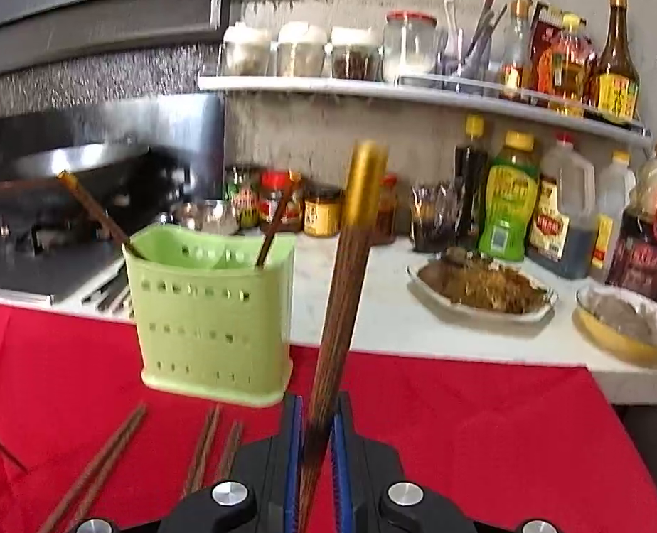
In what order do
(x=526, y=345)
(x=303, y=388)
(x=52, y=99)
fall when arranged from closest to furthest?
1. (x=303, y=388)
2. (x=526, y=345)
3. (x=52, y=99)

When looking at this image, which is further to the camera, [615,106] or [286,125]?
[286,125]

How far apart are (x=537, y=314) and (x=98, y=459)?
0.530 metres

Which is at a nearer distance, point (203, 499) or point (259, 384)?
point (203, 499)

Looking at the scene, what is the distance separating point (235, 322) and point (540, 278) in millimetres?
597

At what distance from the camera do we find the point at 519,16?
625 millimetres

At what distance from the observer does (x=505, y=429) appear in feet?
1.179

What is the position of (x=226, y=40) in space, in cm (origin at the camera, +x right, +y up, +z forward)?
(-17.2, 39.6, 67.5)

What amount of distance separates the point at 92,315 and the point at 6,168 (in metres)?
0.504

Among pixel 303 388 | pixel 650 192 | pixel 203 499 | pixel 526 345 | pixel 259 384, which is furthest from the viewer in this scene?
pixel 650 192

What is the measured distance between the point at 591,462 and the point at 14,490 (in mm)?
490

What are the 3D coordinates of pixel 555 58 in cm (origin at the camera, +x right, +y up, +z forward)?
(40.2, 37.5, 64.0)

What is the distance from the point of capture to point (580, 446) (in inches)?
13.15

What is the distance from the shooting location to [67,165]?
0.788m

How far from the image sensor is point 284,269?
1.149ft

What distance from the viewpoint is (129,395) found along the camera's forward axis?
370 millimetres

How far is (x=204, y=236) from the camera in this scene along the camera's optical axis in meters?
0.418

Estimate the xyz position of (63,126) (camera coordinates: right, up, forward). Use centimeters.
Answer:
(-60.5, 33.6, 84.4)

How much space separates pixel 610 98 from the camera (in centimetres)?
61.8

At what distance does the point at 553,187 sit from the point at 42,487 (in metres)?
0.860

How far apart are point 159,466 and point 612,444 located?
0.411 metres

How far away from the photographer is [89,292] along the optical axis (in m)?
0.563
